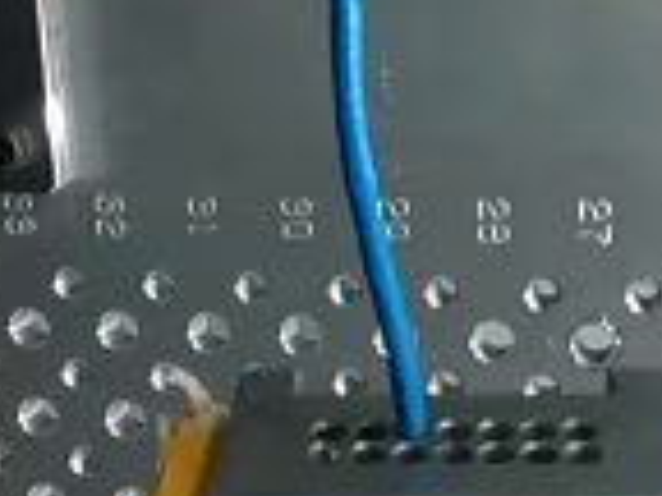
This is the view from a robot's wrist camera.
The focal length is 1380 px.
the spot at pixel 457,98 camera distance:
26.6 cm
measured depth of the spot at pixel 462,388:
28.1 cm
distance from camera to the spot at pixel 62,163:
28.7 cm
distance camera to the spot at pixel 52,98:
28.3 cm
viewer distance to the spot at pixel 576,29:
25.8 cm
